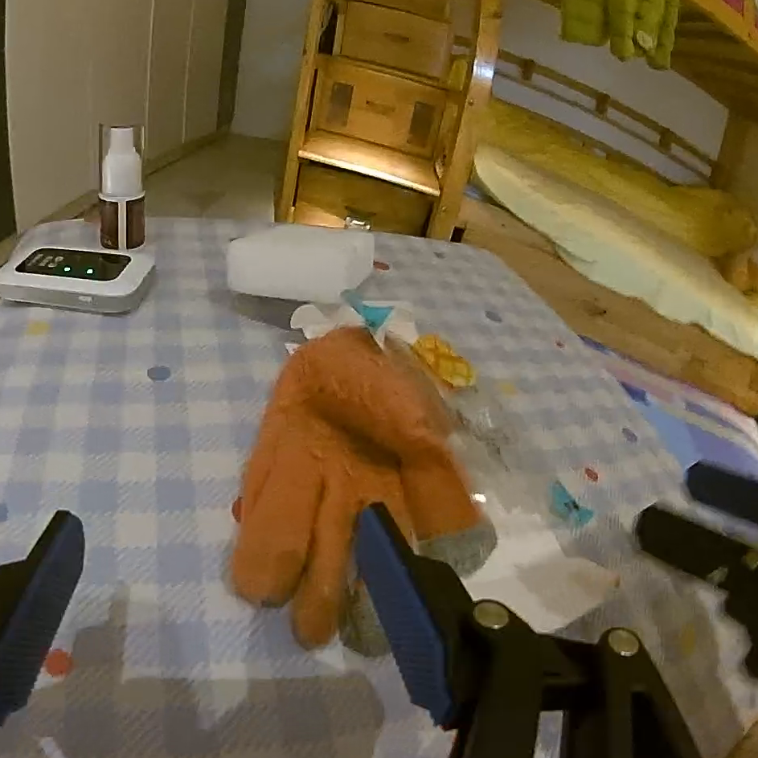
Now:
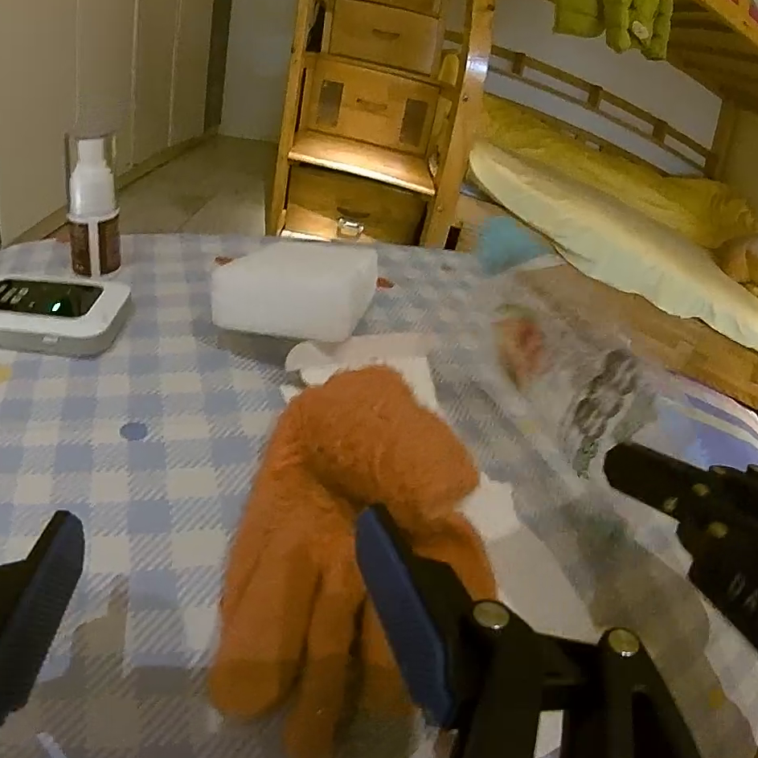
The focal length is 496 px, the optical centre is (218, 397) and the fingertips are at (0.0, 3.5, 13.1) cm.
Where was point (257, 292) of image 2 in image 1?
[267, 262]
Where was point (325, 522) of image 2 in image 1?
[326, 444]
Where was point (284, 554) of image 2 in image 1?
[290, 467]
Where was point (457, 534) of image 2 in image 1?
[438, 456]
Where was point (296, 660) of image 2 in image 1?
[302, 552]
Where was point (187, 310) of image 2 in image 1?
[204, 281]
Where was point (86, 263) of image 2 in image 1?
[114, 238]
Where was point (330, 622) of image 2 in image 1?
[335, 521]
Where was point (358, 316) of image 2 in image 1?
[353, 285]
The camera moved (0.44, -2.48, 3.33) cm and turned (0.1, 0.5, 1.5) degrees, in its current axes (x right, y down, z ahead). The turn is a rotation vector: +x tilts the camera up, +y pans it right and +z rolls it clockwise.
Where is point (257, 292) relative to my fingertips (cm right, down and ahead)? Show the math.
Same point in image 1: (267, 262)
Lens distortion: too large to triangulate
Depth by eye: about 23.0 cm
Right of the camera: about 1.9 cm
Down from the camera: about -5.0 cm
From the fingertips = (right, down, depth) - fingertips = (1.9, -5.0, 23.0) - (0.0, 3.5, 13.1) = (1.9, -8.5, 9.9) cm
Is that point where the fingertips would close? no
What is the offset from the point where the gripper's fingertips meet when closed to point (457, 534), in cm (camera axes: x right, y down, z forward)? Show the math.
Same point in image 1: (438, 456)
Lens distortion: too large to triangulate
Depth by eye: about 13.9 cm
Right of the camera: about 7.5 cm
Down from the camera: about 4.3 cm
From the fingertips = (right, down, depth) - fingertips = (7.5, 4.3, 13.9) - (0.0, 3.5, 13.1) = (7.5, 0.8, 0.8) cm
Is that point where the fingertips would close? no
